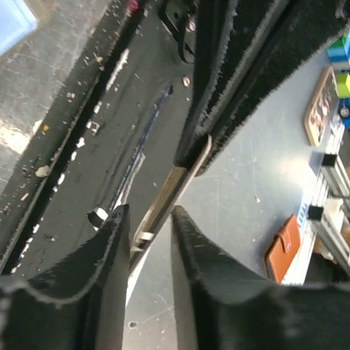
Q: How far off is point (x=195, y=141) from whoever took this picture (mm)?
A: It's 134 mm away.
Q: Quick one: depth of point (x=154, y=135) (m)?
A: Depth: 0.349 m.
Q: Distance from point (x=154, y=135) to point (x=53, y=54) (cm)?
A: Looks like 12.4 cm.
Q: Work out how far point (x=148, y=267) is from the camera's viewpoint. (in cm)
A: Depth: 36.3 cm.
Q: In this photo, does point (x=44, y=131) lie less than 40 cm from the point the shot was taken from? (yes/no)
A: Yes.
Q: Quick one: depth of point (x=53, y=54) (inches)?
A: Looks like 10.2 in.
